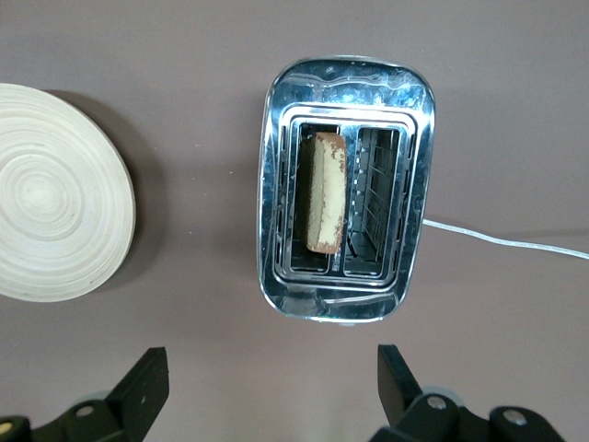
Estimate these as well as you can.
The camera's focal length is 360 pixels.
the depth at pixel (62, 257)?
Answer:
0.521 m
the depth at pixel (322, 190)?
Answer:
0.285 m
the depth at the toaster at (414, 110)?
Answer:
0.306 m
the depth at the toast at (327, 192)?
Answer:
0.282 m
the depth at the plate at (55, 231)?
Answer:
0.518 m
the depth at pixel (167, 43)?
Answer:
0.464 m
